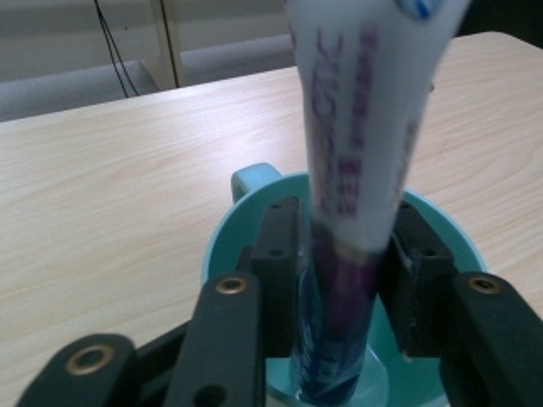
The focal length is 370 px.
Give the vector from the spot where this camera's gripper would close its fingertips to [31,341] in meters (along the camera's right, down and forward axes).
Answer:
(-0.141, 0.064, 0.084)

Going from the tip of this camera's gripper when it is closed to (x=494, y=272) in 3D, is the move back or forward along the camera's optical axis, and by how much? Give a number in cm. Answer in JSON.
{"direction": "forward", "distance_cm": 11.4}

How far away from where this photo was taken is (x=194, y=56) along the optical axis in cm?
170.8

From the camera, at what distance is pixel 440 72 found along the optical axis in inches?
16.87

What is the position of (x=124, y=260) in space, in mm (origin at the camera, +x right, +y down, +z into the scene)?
(-89, 35, 232)

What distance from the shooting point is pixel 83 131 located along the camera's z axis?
32.5cm

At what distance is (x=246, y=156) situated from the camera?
1.001ft

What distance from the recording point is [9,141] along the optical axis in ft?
1.028

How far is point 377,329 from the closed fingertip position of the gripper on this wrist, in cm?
10.3

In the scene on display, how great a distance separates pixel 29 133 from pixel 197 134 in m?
0.139

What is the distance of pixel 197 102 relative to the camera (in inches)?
14.26

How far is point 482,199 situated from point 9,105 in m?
1.600

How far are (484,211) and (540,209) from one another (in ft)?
0.154

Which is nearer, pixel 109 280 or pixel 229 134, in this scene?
pixel 109 280

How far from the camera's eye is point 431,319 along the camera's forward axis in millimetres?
69

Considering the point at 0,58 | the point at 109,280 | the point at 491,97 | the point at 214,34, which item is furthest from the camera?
the point at 214,34

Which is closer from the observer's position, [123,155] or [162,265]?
[162,265]

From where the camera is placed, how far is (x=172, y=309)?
0.684ft

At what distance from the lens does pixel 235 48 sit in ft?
6.059

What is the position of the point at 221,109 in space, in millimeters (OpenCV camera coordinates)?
(-47, -90, 355)

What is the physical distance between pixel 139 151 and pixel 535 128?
1.232 feet

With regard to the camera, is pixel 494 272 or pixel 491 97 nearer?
pixel 494 272

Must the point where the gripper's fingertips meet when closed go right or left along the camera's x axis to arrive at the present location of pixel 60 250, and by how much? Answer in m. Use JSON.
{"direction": "left", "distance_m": 0.150}

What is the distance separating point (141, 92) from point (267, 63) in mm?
606

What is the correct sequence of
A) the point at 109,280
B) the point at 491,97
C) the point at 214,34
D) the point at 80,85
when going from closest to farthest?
the point at 109,280 < the point at 491,97 < the point at 214,34 < the point at 80,85

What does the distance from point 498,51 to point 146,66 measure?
4.822ft

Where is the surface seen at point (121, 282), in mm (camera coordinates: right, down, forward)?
(-87, 46, 221)
